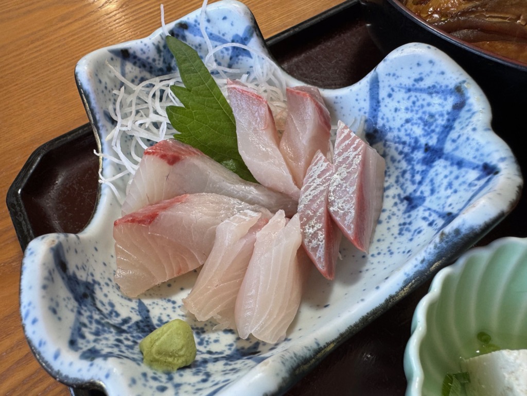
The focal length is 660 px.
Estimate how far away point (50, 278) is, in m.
0.230
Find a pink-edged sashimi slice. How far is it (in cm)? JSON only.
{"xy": [194, 178], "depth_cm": 27.0}
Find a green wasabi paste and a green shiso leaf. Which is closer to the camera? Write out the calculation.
Green wasabi paste: at (169, 346), depth ≈ 23.3 cm
Green shiso leaf: at (203, 112), depth ≈ 28.7 cm
Depths: 23.3 < 28.7
Answer: green wasabi paste
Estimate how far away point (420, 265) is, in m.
0.227
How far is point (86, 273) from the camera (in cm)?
25.1
